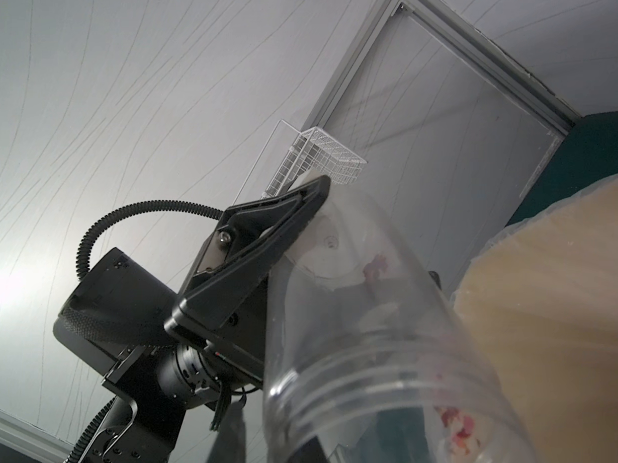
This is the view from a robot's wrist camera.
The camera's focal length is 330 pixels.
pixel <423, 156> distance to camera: 643 millimeters
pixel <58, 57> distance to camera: 500 millimeters
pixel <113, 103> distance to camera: 530 millimeters
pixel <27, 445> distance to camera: 585 millimeters
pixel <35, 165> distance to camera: 519 millimeters
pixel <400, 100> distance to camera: 616 millimeters
